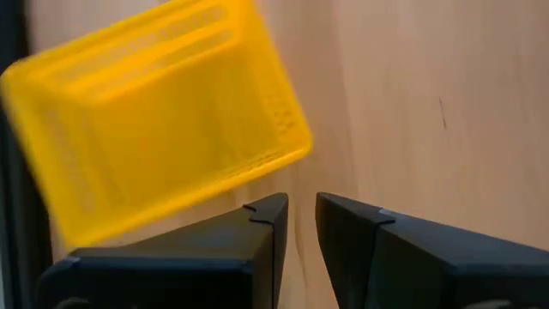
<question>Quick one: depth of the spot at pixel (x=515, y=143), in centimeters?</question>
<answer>Around 20.8 centimeters.</answer>
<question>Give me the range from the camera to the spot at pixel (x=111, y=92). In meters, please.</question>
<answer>Around 0.206 meters.</answer>
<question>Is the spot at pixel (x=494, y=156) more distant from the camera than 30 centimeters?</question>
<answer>No.</answer>
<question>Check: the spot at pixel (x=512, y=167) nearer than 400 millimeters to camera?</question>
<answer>Yes.</answer>
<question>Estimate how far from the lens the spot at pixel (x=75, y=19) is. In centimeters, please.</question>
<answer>Around 22.1 centimeters.</answer>
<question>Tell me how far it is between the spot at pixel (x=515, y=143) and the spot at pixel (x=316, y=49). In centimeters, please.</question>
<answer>Around 16.6 centimeters.</answer>
